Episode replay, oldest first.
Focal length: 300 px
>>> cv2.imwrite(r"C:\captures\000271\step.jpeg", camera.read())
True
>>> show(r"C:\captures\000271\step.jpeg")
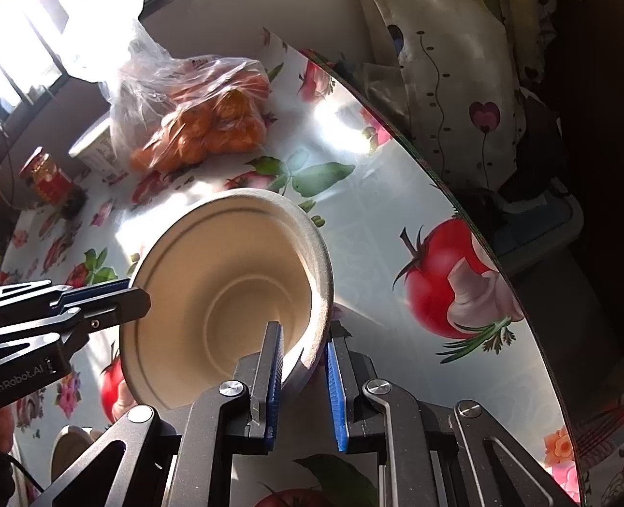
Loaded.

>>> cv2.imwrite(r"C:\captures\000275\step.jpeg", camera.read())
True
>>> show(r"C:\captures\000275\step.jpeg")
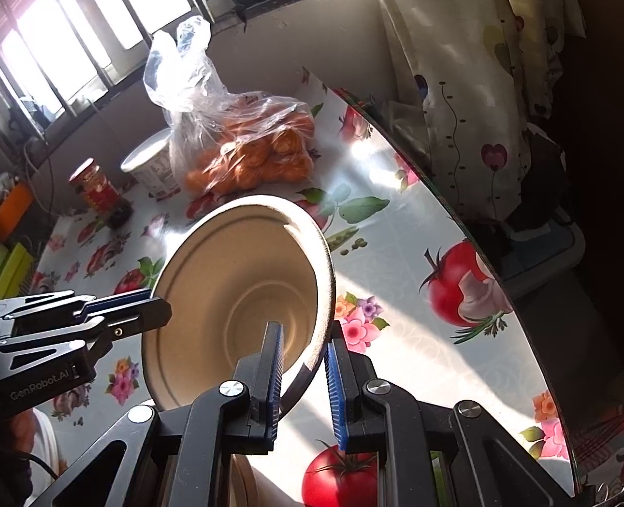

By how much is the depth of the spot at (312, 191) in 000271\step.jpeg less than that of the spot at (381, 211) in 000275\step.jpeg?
5.6 cm
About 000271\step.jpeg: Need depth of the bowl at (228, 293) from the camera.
~18.4 cm
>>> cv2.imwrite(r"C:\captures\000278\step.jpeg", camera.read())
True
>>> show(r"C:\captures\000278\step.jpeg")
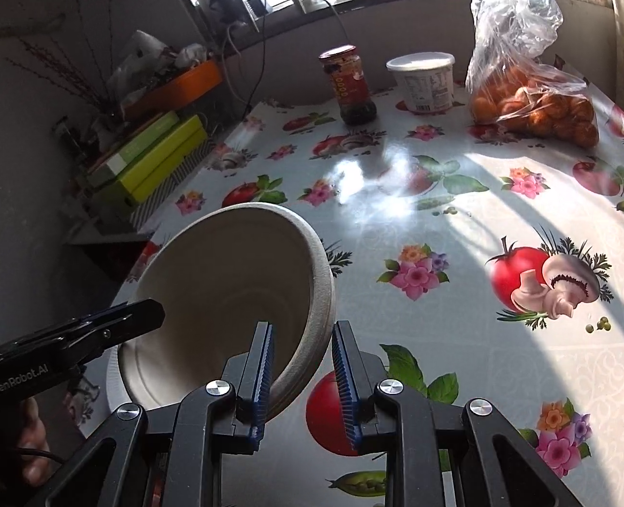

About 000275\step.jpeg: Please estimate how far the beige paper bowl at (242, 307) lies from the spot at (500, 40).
~42.7 cm
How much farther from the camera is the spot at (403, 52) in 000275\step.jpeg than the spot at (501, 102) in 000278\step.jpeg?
17.0 cm
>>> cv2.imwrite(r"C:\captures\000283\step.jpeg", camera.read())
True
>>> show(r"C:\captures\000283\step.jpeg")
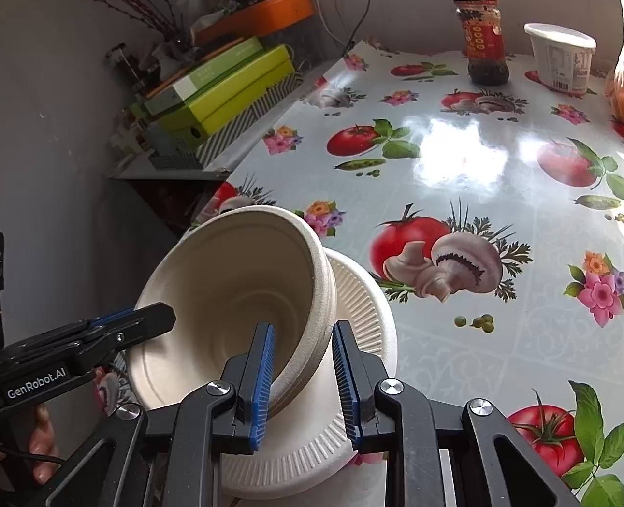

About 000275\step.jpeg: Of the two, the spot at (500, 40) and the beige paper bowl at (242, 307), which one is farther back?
The spot at (500, 40)
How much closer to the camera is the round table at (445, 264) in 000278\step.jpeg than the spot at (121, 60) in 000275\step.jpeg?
26.7 cm
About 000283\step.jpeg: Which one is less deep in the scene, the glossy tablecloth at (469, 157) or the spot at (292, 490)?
The spot at (292, 490)
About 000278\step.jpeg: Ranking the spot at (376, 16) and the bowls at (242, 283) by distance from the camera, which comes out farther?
The spot at (376, 16)
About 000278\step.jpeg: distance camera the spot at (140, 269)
~40.1 cm
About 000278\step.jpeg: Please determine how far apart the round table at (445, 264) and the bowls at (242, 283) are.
~16.2 cm
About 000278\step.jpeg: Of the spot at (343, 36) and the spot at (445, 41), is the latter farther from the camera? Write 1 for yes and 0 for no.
0
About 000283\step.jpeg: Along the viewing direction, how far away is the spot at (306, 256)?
~14.2 cm
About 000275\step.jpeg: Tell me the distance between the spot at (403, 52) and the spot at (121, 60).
~64.9 cm
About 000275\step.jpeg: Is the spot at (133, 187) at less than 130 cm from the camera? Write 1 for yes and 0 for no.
1
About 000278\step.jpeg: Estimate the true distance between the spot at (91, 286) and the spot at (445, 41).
~139.9 cm
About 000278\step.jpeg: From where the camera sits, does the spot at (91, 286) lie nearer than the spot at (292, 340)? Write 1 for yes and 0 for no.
0
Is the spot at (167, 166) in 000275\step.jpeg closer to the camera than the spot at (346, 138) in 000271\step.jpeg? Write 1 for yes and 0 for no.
0
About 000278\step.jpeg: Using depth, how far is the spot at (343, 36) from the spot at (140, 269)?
~64.5 cm
